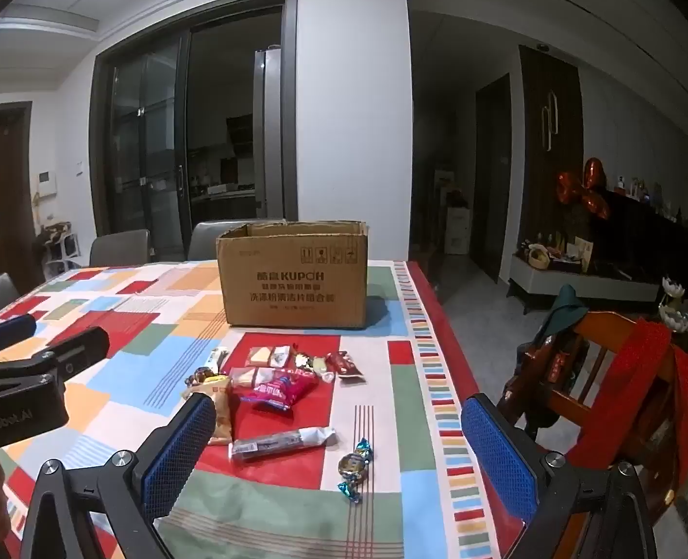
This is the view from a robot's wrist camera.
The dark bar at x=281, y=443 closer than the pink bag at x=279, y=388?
yes
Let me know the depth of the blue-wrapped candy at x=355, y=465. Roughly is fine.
22cm
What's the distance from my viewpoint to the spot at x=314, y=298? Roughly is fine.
46cm
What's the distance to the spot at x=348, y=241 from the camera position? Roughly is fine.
43cm
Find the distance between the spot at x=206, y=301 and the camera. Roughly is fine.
59cm
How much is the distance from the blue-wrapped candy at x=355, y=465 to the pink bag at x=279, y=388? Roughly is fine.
12cm
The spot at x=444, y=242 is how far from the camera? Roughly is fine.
361cm
